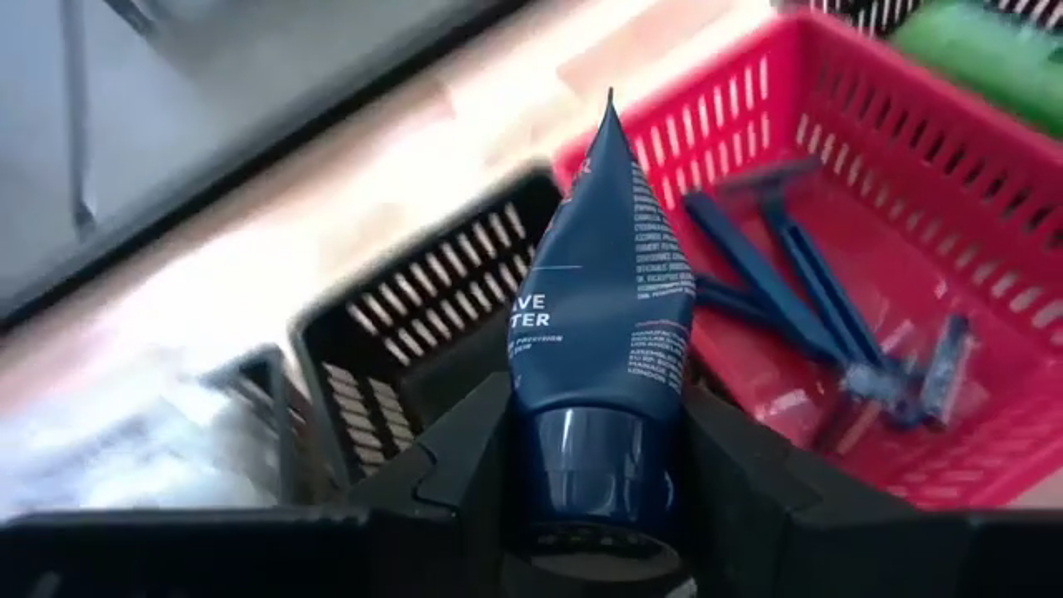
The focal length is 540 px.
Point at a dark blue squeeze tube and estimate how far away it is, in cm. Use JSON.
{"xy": [600, 318], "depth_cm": 10.1}
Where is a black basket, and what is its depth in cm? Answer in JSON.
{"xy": [401, 338], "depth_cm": 22.0}
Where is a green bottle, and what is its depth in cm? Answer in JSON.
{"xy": [990, 52], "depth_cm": 20.2}
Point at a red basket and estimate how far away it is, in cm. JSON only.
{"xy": [927, 208], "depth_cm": 19.1}
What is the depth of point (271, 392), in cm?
19.1
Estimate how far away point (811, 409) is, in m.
0.182
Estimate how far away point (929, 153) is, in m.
0.182
